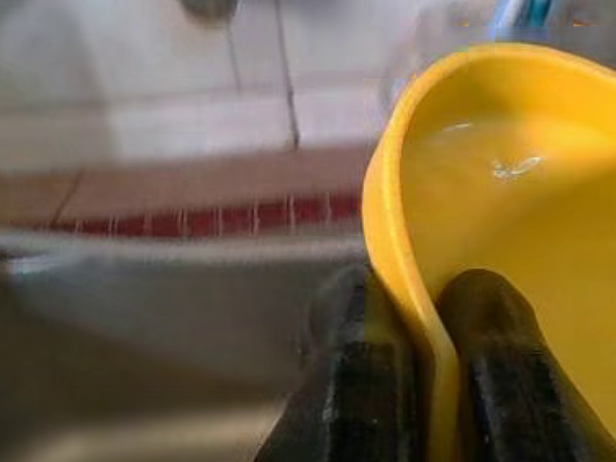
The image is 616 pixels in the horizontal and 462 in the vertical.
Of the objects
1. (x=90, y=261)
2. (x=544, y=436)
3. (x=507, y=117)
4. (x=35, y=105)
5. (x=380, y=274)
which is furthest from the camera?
(x=35, y=105)

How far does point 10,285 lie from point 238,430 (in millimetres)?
155

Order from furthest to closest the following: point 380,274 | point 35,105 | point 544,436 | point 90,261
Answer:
point 35,105 > point 90,261 > point 380,274 > point 544,436

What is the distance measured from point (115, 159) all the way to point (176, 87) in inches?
2.47

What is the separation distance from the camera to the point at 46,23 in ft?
1.238

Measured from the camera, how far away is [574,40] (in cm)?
29.9

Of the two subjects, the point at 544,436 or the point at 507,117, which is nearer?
the point at 544,436

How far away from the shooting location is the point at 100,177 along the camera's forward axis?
1.341ft

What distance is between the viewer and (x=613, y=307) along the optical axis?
0.135 metres

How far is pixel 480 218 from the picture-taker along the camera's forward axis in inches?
4.92

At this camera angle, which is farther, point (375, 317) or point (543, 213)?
point (543, 213)

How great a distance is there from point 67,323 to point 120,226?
6.4 cm

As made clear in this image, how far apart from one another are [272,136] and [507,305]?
33.9 centimetres

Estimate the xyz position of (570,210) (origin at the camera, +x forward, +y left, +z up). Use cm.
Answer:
(12.9, -5.3, 0.4)

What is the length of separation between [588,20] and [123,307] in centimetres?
27.6

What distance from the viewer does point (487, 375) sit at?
0.226ft

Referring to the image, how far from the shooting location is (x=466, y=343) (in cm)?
7.6

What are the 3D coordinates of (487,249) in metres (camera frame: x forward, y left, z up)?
(0.127, -0.035, -0.004)

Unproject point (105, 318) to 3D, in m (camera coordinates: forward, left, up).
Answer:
(0.374, 0.111, -0.049)

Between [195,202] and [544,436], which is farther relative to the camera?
[195,202]

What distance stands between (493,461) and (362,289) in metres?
0.032

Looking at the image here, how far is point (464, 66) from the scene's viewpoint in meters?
0.105

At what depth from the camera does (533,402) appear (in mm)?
64
